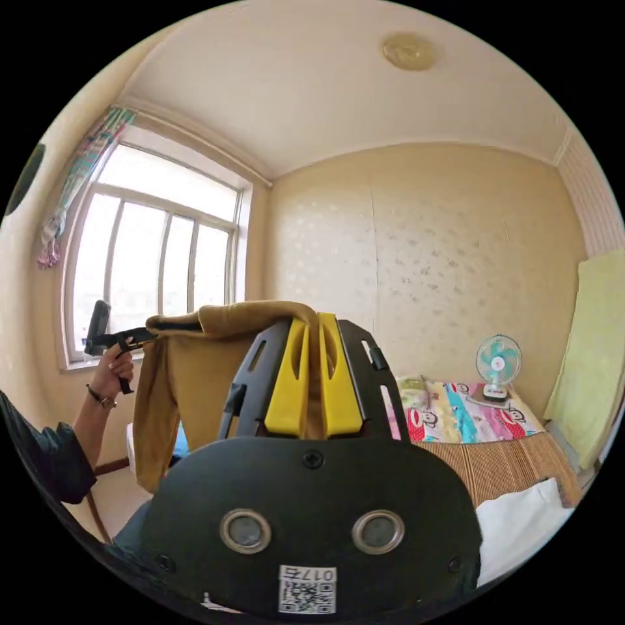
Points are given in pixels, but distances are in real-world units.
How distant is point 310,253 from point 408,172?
4.094 ft

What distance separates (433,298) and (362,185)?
3.957ft

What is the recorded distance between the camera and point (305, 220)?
70.05 inches

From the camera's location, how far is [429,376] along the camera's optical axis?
3.994 ft

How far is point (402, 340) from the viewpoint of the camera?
4.421ft

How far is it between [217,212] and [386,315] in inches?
81.84

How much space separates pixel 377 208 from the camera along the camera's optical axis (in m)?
1.39

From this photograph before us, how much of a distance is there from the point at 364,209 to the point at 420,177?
0.62 metres

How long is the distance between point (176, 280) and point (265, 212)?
1337mm

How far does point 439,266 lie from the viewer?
1.16m

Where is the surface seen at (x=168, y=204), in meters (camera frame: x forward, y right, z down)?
(1.244, -1.365, -1.094)

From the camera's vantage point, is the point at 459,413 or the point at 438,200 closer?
the point at 459,413

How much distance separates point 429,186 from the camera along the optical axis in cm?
111.4

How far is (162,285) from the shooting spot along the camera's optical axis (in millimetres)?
1310

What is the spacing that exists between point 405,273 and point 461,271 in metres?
0.45

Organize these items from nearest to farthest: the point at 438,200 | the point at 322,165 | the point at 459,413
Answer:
the point at 459,413, the point at 438,200, the point at 322,165

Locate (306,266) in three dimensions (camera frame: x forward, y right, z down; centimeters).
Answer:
(180.3, -3.2, -51.9)

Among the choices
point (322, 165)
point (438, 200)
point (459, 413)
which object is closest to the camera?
point (459, 413)

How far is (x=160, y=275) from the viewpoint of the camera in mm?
1286

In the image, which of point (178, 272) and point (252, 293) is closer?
point (178, 272)

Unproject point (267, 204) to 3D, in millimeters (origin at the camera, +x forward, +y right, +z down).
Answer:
(2021, -543, -1440)

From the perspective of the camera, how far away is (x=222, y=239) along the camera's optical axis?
182.7 cm

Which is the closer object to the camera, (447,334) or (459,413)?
(459,413)
